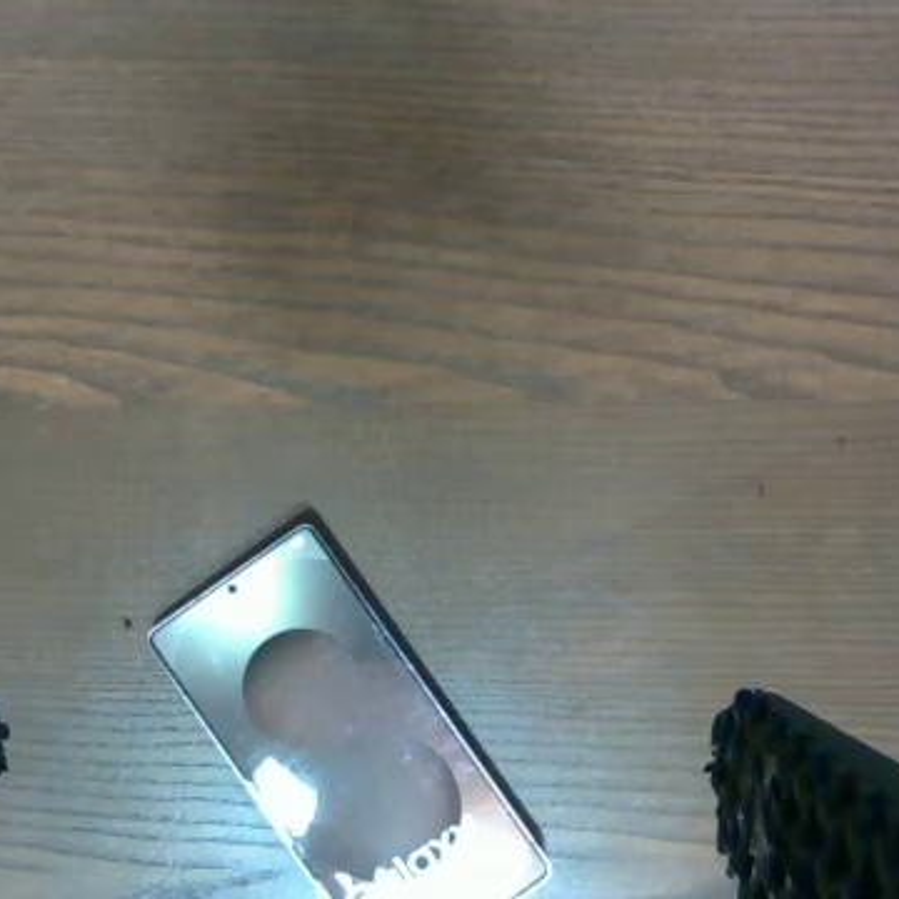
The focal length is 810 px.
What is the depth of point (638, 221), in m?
0.327
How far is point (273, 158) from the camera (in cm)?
32.5
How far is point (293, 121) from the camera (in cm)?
32.6
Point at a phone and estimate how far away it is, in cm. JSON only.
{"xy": [383, 800], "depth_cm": 30.5}
